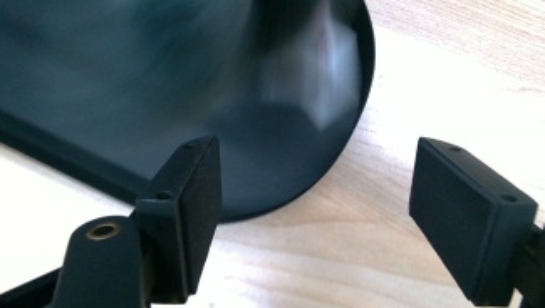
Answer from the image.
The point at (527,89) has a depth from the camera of 18 centimetres.
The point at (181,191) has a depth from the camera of 8 centimetres.
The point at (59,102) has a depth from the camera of 21 centimetres.
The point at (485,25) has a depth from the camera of 19 centimetres.
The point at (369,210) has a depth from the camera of 18 centimetres.
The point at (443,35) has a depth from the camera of 19 centimetres.
